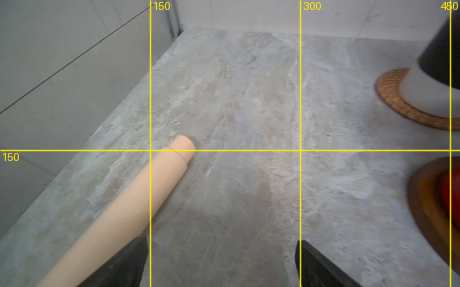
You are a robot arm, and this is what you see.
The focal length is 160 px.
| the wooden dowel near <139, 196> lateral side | Left |
